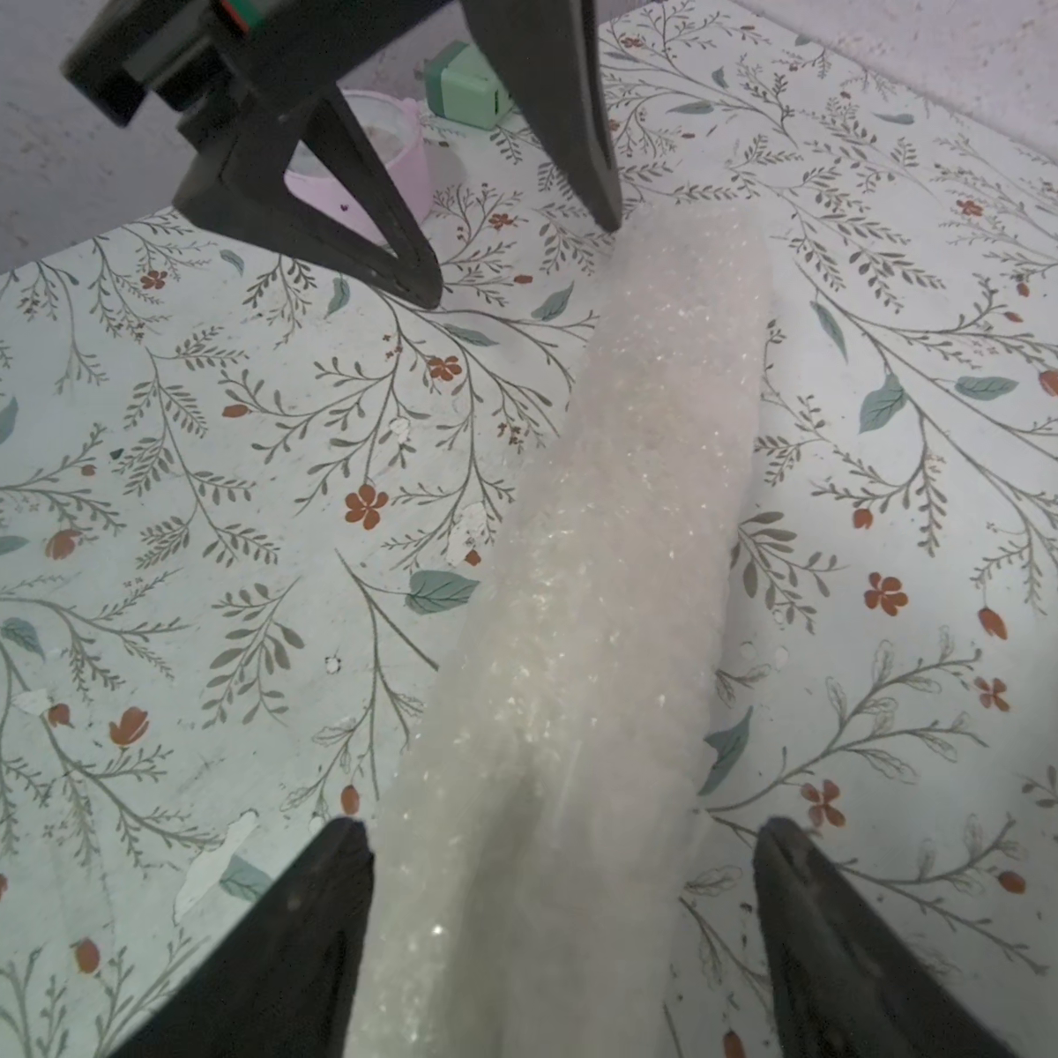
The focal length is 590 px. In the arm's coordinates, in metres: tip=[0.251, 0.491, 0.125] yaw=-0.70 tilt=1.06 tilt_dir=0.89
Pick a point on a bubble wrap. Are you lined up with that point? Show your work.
Bubble wrap: at (536, 809)
Spot straight below the gripper: (569, 880)
Error right in the image ≈ -0.007 m
Error up in the image ≈ 0.013 m
Image right, in the arm's axes = (cos(yaw), sin(yaw)) = (cos(-0.70), sin(-0.70)) = (0.765, -0.644)
Image up, in the arm's axes = (-sin(yaw), cos(yaw)) = (0.644, 0.765)
Move = error right × image right + error up × image up = -0.007 × (0.765, -0.644) + 0.013 × (0.644, 0.765) = (0.003, 0.014) m
New position = tip + move = (0.251, 0.491) + (0.003, 0.014) = (0.254, 0.505) m
Distance to move = √(0.003² + 0.014²) = 0.014 m
Lined up (within 0.02 m)? 0.014 < 0.02, so yes
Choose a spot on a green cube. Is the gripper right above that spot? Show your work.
Green cube: at (465, 90)
Spot straight below the gripper: (569, 880)
Error right in the image ≈ -0.065 m
Error up in the image ≈ 0.394 m
Image right, in the arm's axes = (cos(yaw), sin(yaw)) = (cos(-0.70), sin(-0.70)) = (0.765, -0.644)
Image up, in the arm's axes = (-sin(yaw), cos(yaw)) = (0.644, 0.765)
Move = error right × image right + error up × image up = -0.065 × (0.765, -0.644) + 0.394 × (0.644, 0.765) = (0.204, 0.343) m
New position = tip + move = (0.251, 0.491) + (0.204, 0.343) = (0.455, 0.834) m
Distance to move = √(0.204² + 0.343²) = 0.399 m
Lined up (within 0.02 m)? 0.399 ≥ 0.02, so no
